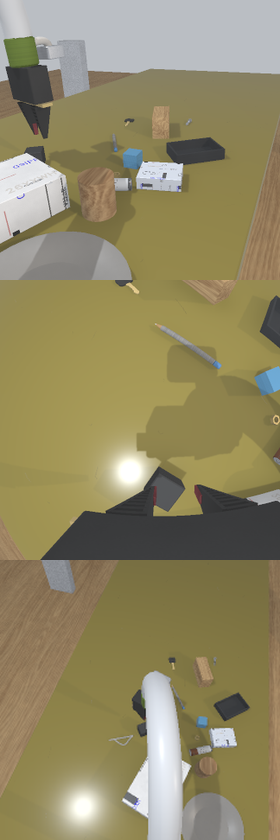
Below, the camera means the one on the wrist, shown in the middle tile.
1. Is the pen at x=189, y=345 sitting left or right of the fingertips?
right
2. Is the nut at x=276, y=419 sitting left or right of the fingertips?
right
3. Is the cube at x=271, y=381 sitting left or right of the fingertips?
right
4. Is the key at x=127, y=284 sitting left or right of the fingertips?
left
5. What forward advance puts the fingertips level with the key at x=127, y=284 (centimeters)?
6.0 cm
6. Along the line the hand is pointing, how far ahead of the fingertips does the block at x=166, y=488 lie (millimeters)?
26 mm
